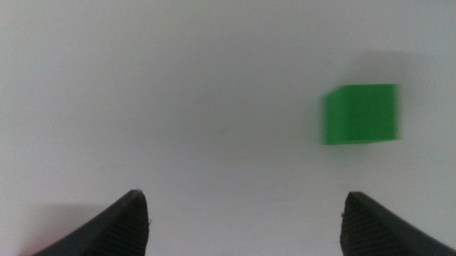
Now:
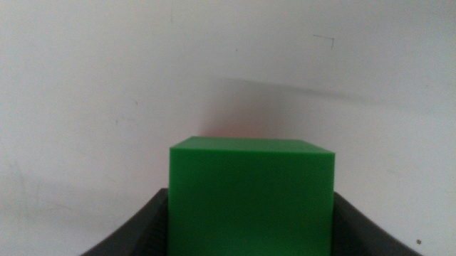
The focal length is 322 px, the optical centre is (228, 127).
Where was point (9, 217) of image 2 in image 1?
out of view
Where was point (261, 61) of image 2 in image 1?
[56, 189]
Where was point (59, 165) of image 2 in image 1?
out of view
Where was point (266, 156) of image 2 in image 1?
moved
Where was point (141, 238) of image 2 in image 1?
on the gripper
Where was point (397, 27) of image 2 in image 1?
[155, 153]
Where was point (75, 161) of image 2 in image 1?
out of view
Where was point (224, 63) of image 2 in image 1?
[27, 194]
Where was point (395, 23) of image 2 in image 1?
[153, 151]
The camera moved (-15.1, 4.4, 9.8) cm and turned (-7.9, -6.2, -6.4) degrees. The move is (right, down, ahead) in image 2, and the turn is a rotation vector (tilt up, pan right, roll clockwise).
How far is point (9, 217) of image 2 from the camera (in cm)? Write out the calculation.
Match in image 1: out of view, so can't triangulate
Depth by eye ≈ 23.4 cm
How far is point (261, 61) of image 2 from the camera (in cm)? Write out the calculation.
Match in image 1: (56, 189)
Lens distortion: small
Without the rotation = (56, 189) rotated by (7.9, 6.2, 6.4) degrees = (97, 126)
Disparity in x = 97 - 261 = -164 px
Pixels from centre = 97 - 228 = -131 px
Depth = (focal length * move right - pixels from centre * move ahead) / disparity = (322 * (-15.1) - (-131) * 9.8) / (-164) = (-4862.2 - (-1283.8)) / (-164) = -3578.4 / (-164) = 21.8 cm
